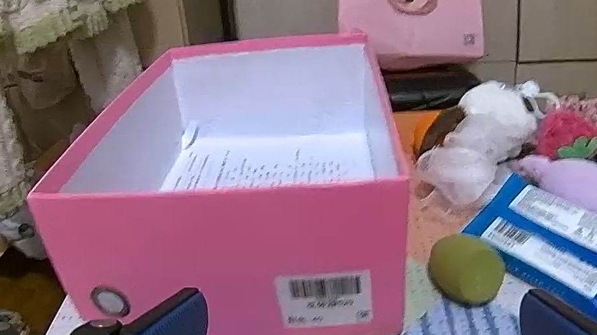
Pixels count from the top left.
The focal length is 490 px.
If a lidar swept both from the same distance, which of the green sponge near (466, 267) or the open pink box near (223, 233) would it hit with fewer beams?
the green sponge
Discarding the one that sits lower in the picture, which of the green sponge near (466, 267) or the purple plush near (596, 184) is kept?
the purple plush
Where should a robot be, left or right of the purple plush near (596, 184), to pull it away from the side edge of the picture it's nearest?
left
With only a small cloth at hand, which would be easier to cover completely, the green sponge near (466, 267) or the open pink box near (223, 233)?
the green sponge
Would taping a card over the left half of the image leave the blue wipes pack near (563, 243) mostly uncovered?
yes
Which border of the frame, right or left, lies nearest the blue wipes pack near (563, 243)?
right
